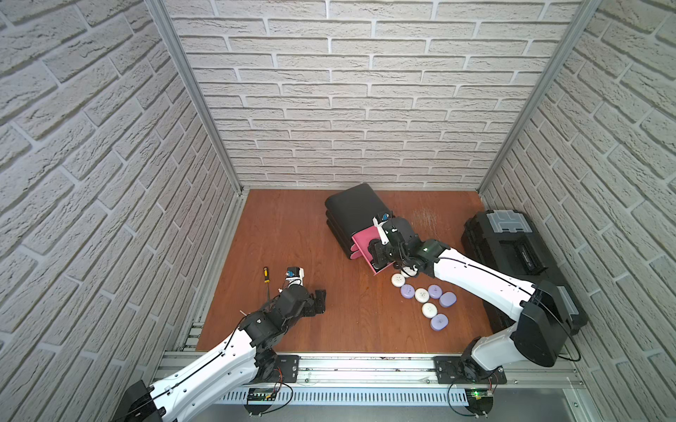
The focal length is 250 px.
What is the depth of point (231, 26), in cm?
75.9
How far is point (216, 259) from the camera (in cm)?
103.9
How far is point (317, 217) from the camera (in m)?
1.118
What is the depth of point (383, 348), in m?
0.798
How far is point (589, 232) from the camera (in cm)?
70.5
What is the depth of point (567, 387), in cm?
74.2
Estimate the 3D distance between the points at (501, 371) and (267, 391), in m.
0.688
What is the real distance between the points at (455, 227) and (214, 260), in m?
1.016
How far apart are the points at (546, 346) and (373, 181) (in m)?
0.920
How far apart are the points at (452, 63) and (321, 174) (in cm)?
67.0
